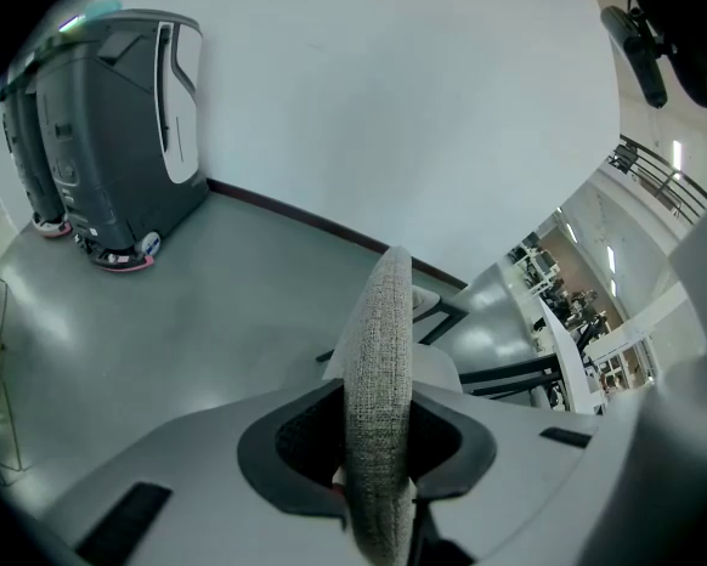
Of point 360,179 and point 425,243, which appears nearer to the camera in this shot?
point 360,179

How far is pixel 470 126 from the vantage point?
72.7 cm

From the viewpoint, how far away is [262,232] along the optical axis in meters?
1.22

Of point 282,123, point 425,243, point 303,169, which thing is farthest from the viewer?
point 425,243

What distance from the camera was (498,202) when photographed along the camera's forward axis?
1.06 metres

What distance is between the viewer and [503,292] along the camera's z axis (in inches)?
98.08

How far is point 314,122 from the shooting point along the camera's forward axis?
2.655 ft

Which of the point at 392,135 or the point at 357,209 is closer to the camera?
the point at 392,135

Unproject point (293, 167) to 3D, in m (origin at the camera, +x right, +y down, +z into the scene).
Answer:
(-0.390, -0.737, 1.038)

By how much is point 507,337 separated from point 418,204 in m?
2.08

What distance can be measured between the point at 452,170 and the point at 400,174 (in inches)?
13.37

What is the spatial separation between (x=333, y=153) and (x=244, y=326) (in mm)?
1085

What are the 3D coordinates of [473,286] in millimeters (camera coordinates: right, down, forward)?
(1556, 36, 2111)

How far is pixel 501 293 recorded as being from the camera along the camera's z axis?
241.5cm

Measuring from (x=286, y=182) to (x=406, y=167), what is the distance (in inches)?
31.27

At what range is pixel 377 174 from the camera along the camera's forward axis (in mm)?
1049

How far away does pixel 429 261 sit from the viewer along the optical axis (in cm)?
163.7

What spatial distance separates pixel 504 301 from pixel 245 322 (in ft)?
10.63

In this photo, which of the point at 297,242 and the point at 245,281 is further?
the point at 297,242

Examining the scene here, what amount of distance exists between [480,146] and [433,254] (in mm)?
947

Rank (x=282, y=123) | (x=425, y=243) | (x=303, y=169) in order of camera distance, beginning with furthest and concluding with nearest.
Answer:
(x=425, y=243)
(x=303, y=169)
(x=282, y=123)

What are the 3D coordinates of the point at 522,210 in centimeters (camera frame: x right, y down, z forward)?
(131.8, -58.0, 105.2)

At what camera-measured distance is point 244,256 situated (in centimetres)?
107.0
